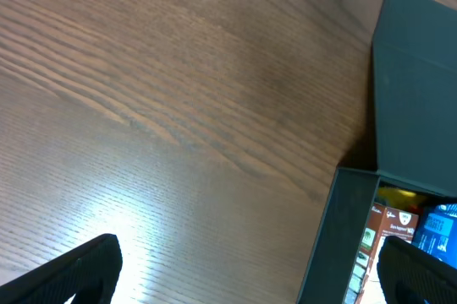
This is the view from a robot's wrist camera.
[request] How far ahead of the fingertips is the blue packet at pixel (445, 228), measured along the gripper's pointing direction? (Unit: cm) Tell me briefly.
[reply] To be level with the blue packet at pixel (445, 228), the gripper must still advance 13.7cm.
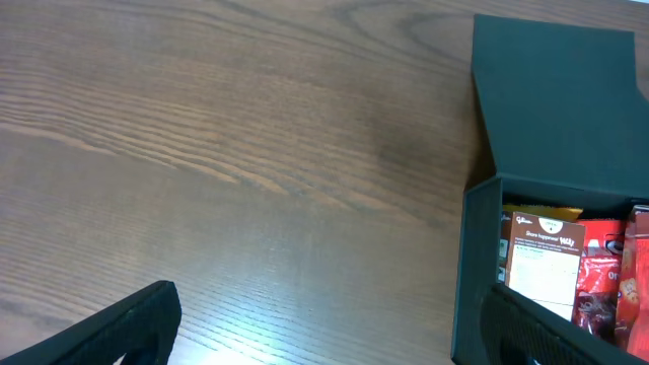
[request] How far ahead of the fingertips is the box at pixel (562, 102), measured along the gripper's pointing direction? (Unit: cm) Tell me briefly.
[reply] To be level with the box at pixel (562, 102), the gripper must still advance 30.0cm.
